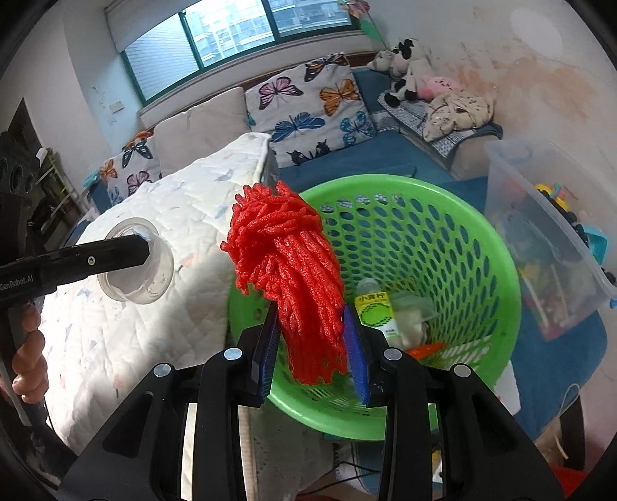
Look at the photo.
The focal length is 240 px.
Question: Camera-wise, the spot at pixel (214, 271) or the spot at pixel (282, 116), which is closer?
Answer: spot at pixel (214, 271)

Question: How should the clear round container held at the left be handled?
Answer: Gently, without squeezing it hard.

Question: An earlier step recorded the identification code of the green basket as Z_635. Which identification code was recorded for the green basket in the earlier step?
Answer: Z_635

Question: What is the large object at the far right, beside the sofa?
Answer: It is a translucent plastic storage bin with assorted items inside.

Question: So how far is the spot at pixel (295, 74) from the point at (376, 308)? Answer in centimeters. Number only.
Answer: 109.1

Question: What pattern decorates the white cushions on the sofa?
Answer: The white cushions are decorated with colourful butterflies.

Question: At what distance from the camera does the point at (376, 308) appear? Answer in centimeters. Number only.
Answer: 31.2

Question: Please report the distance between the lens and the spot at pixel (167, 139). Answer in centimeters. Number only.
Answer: 102.0

